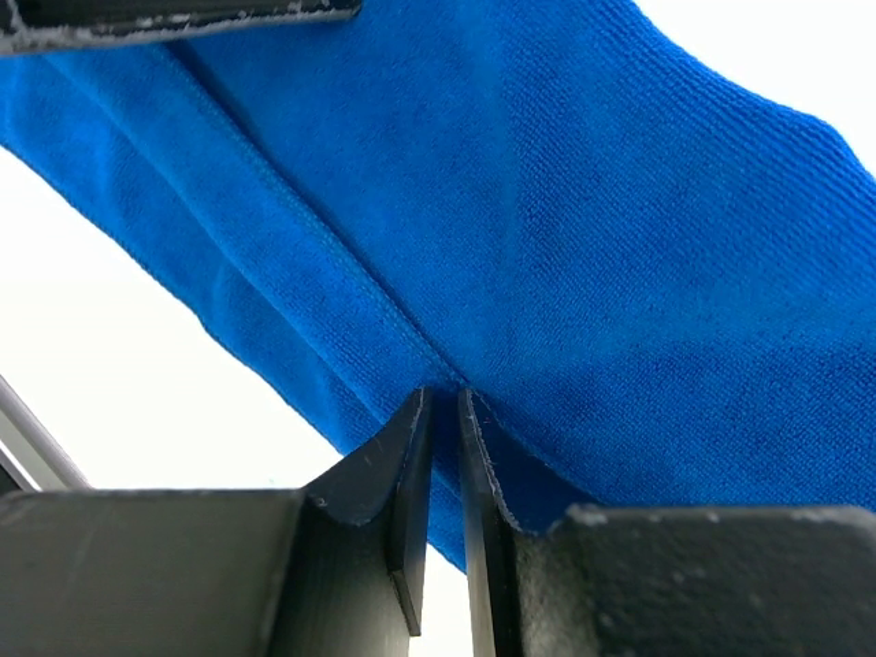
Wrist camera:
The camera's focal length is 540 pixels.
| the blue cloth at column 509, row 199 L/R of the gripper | right |
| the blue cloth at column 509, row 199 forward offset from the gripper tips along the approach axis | 2.9 cm |
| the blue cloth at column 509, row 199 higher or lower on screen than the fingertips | higher |
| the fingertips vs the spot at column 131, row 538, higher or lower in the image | higher |
